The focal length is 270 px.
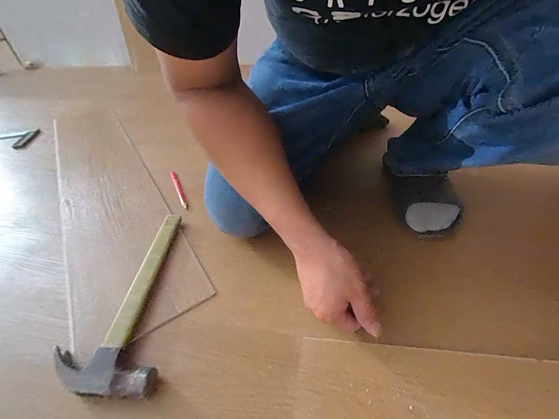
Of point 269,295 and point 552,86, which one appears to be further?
point 269,295

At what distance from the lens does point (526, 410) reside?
0.26 metres

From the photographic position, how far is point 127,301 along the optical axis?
36.5 centimetres

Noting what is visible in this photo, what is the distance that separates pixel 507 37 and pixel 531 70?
4.0cm

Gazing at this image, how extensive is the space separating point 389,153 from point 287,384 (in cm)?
45.7

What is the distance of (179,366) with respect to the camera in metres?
0.32

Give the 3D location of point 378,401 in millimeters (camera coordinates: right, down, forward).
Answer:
(102, 198, 279)

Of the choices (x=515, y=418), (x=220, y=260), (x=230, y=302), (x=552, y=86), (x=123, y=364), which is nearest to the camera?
(x=552, y=86)

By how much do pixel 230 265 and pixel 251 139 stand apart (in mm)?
211

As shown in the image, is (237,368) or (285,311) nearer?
(237,368)

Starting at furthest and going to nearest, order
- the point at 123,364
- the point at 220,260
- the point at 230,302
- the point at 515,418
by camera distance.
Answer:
1. the point at 220,260
2. the point at 230,302
3. the point at 123,364
4. the point at 515,418

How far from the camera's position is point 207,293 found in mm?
394

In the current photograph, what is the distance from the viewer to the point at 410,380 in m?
0.29

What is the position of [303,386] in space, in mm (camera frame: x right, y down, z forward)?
(27, 196, 299)

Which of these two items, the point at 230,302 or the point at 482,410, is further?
the point at 230,302

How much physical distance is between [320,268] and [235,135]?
7.09 inches

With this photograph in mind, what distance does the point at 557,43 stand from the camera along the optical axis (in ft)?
0.58

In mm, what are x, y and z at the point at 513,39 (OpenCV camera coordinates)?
(179, -130, 206)

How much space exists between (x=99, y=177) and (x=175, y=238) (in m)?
0.32

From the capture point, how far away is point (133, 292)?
1.232ft

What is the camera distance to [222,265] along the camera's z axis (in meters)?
0.43

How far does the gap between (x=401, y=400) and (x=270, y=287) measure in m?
0.20

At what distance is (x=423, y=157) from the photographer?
18.69 inches
